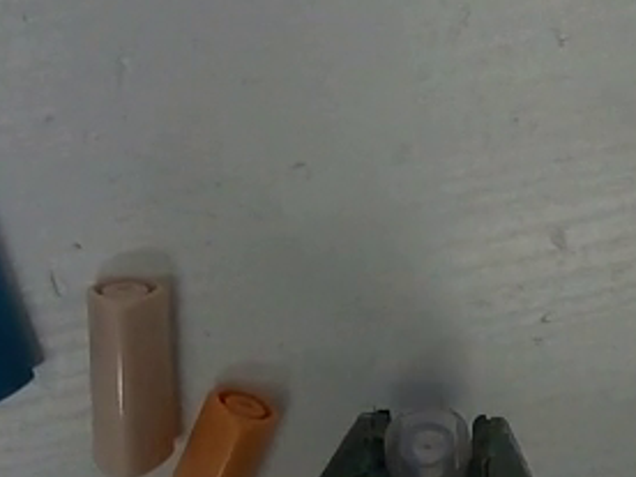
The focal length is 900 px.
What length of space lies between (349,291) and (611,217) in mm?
47

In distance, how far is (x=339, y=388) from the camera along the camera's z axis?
158 mm

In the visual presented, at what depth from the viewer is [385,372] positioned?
0.518 ft

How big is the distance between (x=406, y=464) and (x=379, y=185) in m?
0.045

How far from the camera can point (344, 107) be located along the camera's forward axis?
5.70 inches

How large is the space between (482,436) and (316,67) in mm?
62

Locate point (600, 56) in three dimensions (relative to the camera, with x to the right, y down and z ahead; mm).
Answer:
(46, -30, 143)

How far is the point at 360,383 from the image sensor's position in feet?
0.519

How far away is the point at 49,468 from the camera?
6.35 inches

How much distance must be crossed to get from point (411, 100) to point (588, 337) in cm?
5.4

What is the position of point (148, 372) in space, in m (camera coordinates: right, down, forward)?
(-0.026, 0.021, 0.150)

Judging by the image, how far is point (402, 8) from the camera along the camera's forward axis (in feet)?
0.462

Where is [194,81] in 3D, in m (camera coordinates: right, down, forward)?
(-0.018, -0.024, 0.144)

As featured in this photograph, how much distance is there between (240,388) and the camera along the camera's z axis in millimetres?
158

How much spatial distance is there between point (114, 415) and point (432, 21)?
8.0cm

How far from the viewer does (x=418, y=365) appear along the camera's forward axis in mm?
157

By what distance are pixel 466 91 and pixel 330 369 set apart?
0.053 meters

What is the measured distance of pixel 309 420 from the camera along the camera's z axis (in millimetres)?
160
